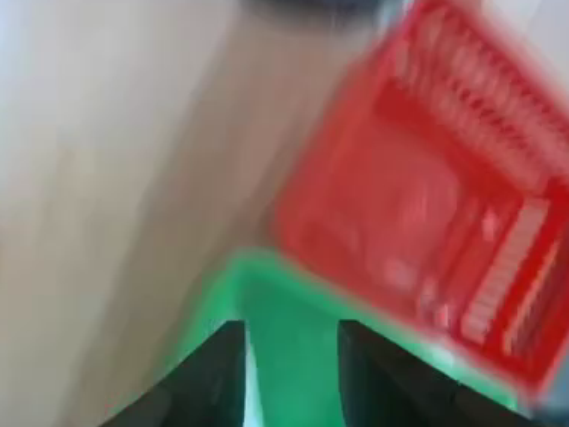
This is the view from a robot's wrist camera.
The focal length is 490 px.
<question>After going 3 inches forward, am I still short of the red tray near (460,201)? (Y/N)</question>
<answer>Y.</answer>
<question>how much do we shift the wrist sideways to center the fingers on the red tray
Give it in inches. No need to be exact.</question>
<answer>4 inches right to line up with the red tray.</answer>
